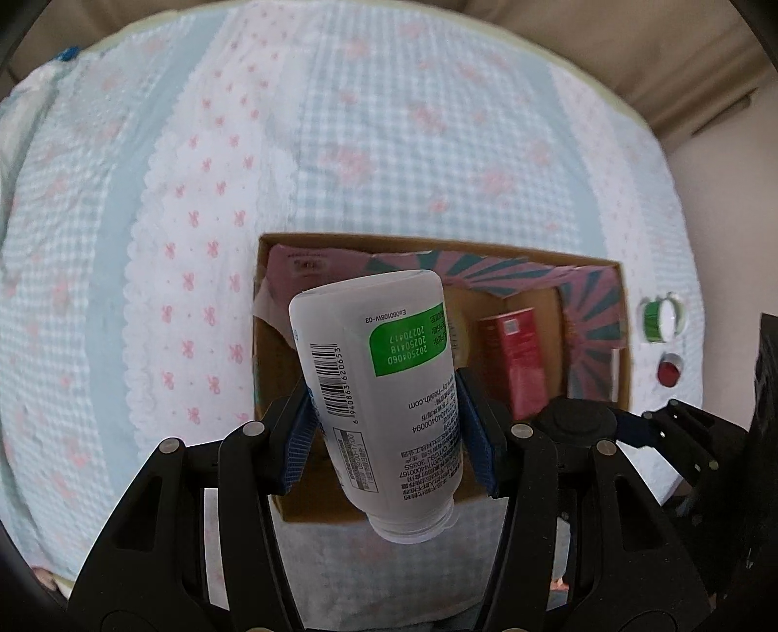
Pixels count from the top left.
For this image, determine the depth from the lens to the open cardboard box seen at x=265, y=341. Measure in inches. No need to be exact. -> 6 inches
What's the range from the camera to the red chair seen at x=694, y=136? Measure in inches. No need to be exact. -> red chair not found
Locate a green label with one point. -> x=409, y=342
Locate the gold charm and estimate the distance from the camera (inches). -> not in frame
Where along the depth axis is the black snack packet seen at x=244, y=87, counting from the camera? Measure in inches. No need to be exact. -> can't see any black snack packet
